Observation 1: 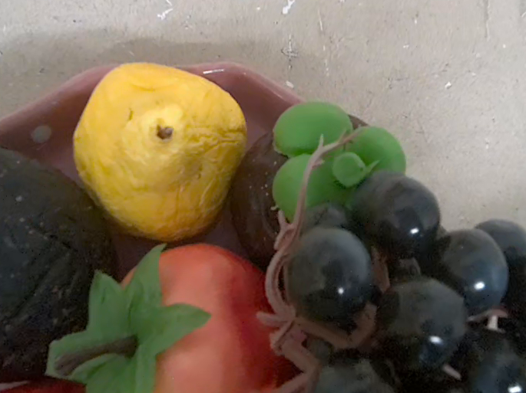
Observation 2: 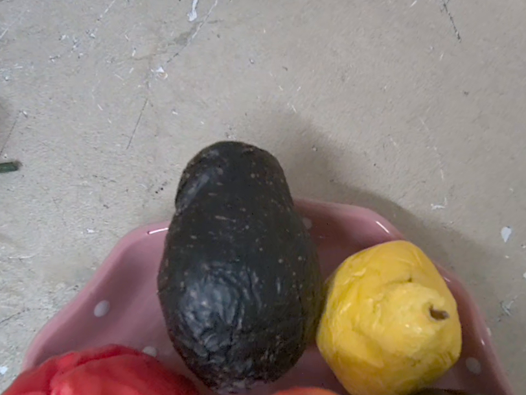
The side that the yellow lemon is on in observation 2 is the right.
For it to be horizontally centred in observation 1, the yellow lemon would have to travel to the right.
